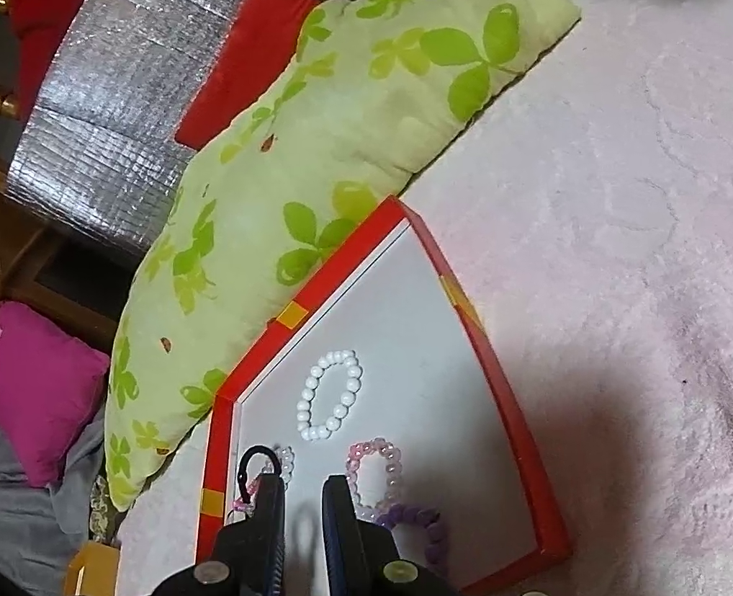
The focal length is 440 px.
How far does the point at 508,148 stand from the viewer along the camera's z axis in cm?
30.4

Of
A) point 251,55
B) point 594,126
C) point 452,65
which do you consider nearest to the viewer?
point 594,126

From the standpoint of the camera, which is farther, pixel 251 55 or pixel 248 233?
pixel 251 55

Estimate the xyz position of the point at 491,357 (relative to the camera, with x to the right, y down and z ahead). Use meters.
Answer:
(0.060, 0.027, 0.203)

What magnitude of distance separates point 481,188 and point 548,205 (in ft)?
0.224

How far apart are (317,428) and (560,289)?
0.180 meters

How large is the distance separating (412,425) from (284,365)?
18.3 centimetres

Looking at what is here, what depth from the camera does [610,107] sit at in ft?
0.788

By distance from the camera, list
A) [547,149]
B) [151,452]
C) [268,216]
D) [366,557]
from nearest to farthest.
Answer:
[366,557] < [547,149] < [268,216] < [151,452]

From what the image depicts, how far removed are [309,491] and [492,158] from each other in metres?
0.271

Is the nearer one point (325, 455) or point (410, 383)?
point (410, 383)

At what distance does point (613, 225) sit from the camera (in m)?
0.204

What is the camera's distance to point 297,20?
710 mm

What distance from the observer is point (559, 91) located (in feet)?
0.944

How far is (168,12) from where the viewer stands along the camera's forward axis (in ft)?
2.303

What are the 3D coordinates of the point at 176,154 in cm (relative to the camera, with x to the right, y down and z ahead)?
(-41.9, -34.6, 91.8)

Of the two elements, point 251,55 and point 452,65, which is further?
point 251,55

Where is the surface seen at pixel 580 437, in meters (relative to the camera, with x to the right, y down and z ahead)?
(0.092, 0.054, 0.165)

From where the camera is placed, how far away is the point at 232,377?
413 mm

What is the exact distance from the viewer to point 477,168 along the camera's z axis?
0.320m

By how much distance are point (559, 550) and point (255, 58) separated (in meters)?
0.869

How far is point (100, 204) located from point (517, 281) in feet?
3.453

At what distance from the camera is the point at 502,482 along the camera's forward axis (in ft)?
0.573
